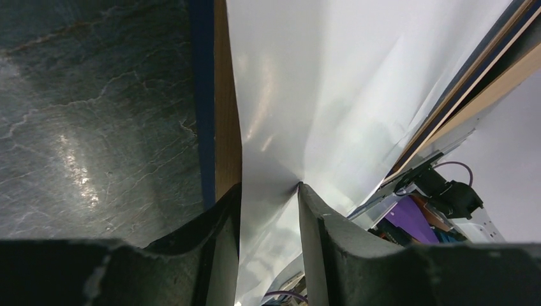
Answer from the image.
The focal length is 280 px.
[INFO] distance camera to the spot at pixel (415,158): 584 millimeters.
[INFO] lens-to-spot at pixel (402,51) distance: 182 millimeters.
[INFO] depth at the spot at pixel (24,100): 81 millimeters.
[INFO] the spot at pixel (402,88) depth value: 225 millimeters.
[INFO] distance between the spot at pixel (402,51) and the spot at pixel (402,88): 50 millimeters.
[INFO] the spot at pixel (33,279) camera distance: 31 millimeters.
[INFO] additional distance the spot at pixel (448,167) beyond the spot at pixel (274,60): 873 millimeters.
